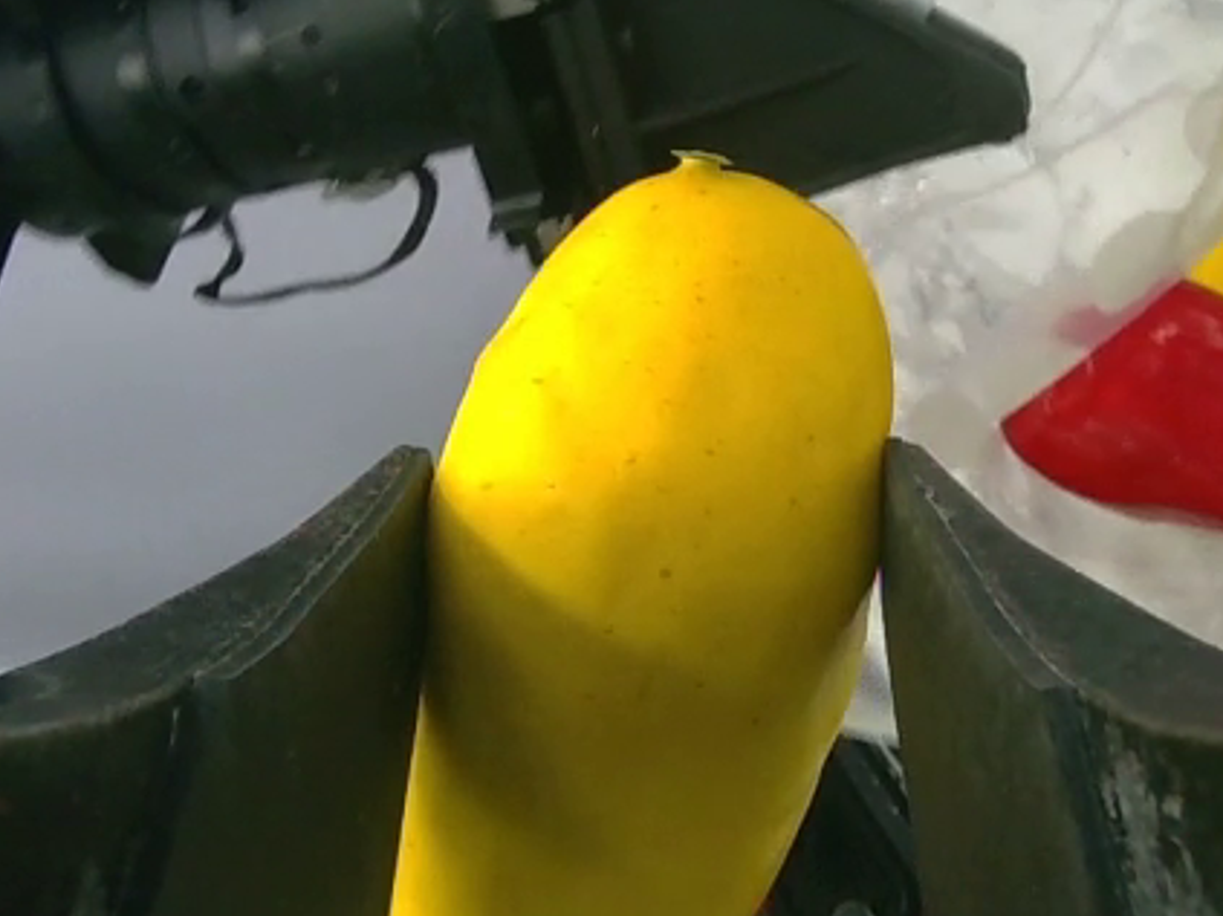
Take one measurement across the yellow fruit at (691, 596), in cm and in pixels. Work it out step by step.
Actual size ≈ 5.0 cm
Edges: (433, 570), (864, 614)
Size in the image = √((864 - 433)² + (614 - 570)²) = 433 px
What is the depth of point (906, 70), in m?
0.22
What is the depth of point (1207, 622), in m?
0.37
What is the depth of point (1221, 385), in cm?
30.0
